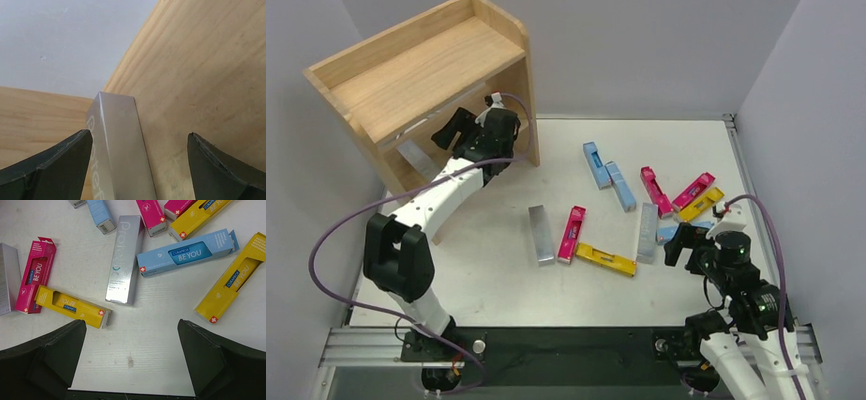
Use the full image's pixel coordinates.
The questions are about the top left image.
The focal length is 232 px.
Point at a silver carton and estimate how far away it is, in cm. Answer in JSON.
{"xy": [127, 173], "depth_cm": 19.1}
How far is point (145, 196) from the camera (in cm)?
18.7
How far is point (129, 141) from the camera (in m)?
0.21
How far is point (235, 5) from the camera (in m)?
0.14
